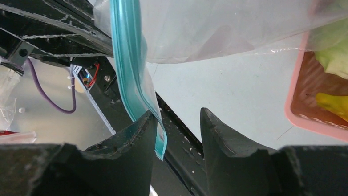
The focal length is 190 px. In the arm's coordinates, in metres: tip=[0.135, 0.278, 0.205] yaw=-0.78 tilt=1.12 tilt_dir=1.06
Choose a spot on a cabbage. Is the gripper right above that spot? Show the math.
Cabbage: at (345, 58)
Where the gripper would land: (234, 117)
Gap right in the image ≈ 0.133 m
Gap up in the image ≈ 0.057 m
Image right, in the arm's axes = (cos(yaw), sin(yaw)) = (cos(-0.78), sin(-0.78)) = (0.711, -0.703)
Image up, in the arm's axes = (-sin(yaw), cos(yaw)) = (0.703, 0.711)
Move = gap right · image right + gap up · image up = 0.133 · (0.711, -0.703) + 0.057 · (0.703, 0.711) = (0.135, -0.053) m
Goal = tip + move = (0.135, 0.278) + (0.135, -0.053) = (0.270, 0.225) m
Distance to move = √(0.135² + (-0.053)²) = 0.145 m
Lined up (within 0.02 m)? 0.145 ≥ 0.02, so no
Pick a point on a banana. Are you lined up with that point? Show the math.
Banana: at (345, 107)
Where the gripper would land: (234, 117)
Gap right in the image ≈ 0.134 m
Gap up in the image ≈ 0.008 m
Image right, in the arm's axes = (cos(yaw), sin(yaw)) = (cos(-0.78), sin(-0.78)) = (0.711, -0.703)
Image up, in the arm's axes = (-sin(yaw), cos(yaw)) = (0.703, 0.711)
Move = gap right · image right + gap up · image up = 0.134 · (0.711, -0.703) + 0.008 · (0.703, 0.711) = (0.101, -0.089) m
Goal = tip + move = (0.135, 0.278) + (0.101, -0.089) = (0.236, 0.189) m
Distance to move = √(0.101² + (-0.089)²) = 0.135 m
Lined up (within 0.02 m)? 0.135 ≥ 0.02, so no
